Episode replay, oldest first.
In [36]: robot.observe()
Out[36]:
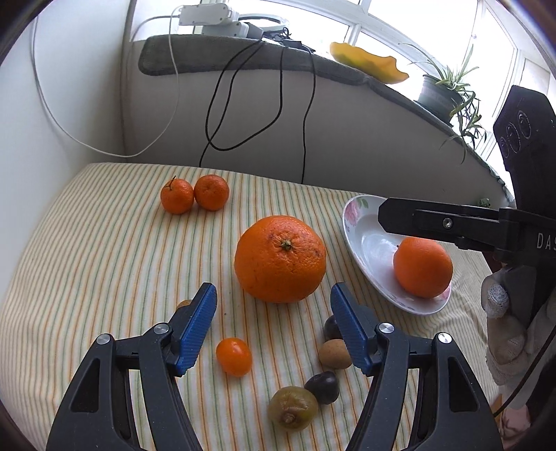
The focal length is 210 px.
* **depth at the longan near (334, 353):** 0.133m
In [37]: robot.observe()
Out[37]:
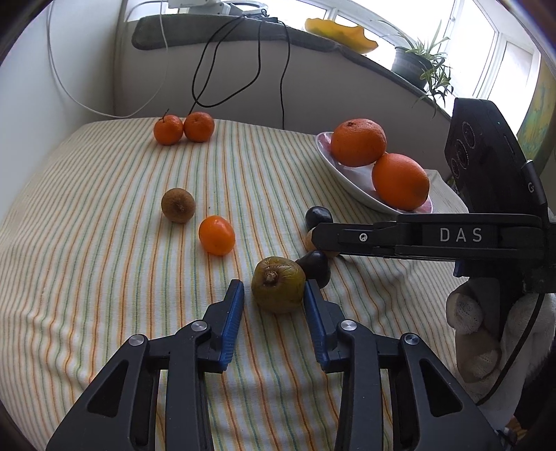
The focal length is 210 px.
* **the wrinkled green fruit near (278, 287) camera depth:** 0.106m
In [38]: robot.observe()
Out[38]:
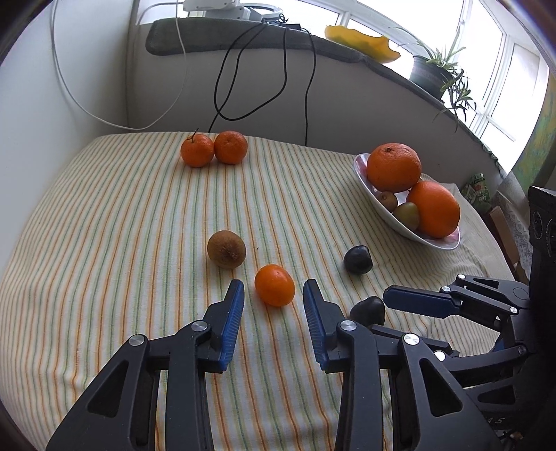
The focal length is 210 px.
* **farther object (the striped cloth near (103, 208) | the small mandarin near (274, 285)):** the striped cloth
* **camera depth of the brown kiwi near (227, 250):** 0.134m
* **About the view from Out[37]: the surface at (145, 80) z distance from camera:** 0.300m
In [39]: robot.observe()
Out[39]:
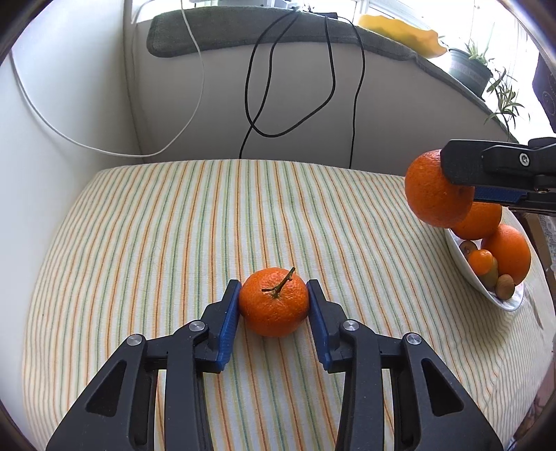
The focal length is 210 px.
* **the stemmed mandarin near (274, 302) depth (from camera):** 0.094m
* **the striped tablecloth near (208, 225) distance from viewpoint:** 0.156m
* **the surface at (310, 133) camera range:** 0.341m
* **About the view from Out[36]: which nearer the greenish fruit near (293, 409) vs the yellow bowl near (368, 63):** the greenish fruit
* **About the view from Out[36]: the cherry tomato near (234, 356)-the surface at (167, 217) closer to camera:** the cherry tomato near (234, 356)
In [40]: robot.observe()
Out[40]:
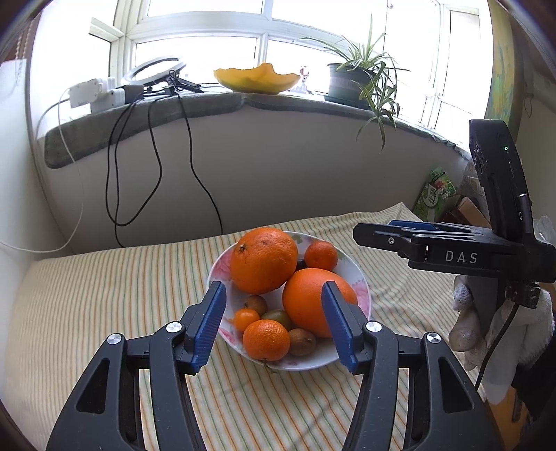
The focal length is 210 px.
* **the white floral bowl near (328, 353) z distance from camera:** 0.165m
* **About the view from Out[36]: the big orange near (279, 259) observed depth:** 0.143m
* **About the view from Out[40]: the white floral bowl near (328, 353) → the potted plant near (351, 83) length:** 0.551m
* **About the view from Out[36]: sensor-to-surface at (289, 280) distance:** 0.142m
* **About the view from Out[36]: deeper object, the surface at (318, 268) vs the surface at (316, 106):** the surface at (316, 106)
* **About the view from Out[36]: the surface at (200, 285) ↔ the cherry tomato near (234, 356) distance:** 0.070m
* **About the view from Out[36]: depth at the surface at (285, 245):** 0.147m
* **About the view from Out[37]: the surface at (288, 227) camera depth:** 0.176m
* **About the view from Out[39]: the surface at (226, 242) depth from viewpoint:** 0.148m
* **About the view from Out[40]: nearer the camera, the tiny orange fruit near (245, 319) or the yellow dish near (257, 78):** the tiny orange fruit
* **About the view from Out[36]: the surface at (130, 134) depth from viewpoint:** 0.340m
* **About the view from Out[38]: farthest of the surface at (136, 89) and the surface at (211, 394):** the surface at (136, 89)
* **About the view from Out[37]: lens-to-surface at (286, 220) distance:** 0.180m
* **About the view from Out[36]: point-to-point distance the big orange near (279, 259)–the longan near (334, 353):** 0.082m
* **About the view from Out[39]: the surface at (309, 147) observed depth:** 0.362m
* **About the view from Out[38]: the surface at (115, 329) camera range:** 0.093m
